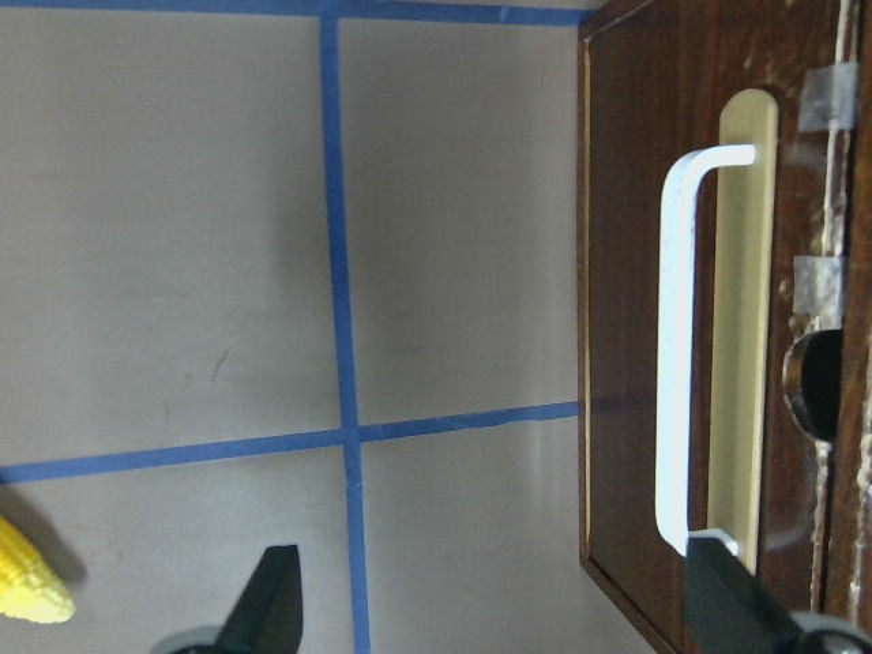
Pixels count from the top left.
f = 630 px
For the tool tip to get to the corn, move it 22.0 centimetres to the left, 9.6 centimetres down and 14.8 centimetres forward.
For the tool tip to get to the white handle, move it 7.8 centimetres to the right, 10.7 centimetres up and 8.5 centimetres forward.
